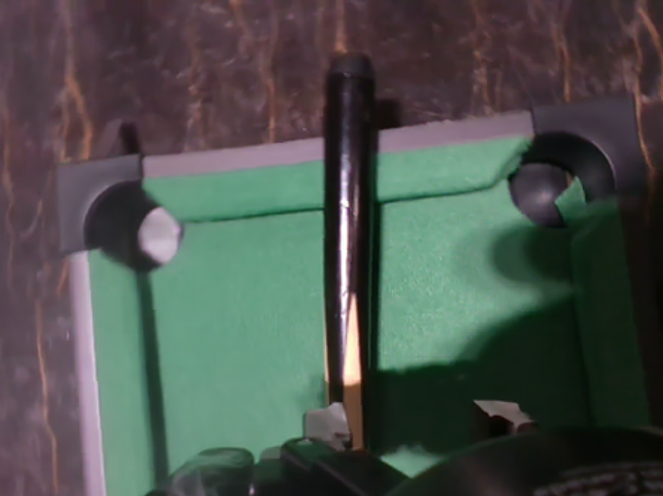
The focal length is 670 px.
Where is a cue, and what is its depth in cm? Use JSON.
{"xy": [350, 84], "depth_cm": 25.1}
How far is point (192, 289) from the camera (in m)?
0.294
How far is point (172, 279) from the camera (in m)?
0.295
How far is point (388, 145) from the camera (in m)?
0.269
